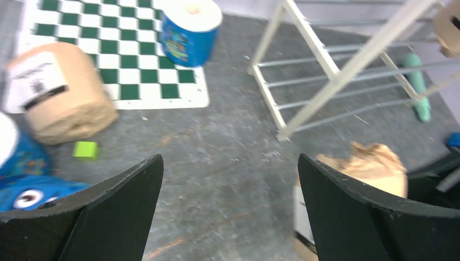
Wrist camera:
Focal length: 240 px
To tow the small green cube near column 85, row 149 closer to the centre of the photo, which side of it should the rope be tied to, right or left?
=> right
Measuring distance in pixels from the image's bottom edge, which of the tan paper towel roll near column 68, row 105 or the small green cube near column 85, row 149 is farther?
=> the tan paper towel roll
Suppose a sheet of paper hides the photo's left half. Would most of the tan paper towel roll be hidden?
=> yes
If grasping right here misses the small green cube near column 85, row 149, should the retry be further to the right or left in the camera view?
=> left
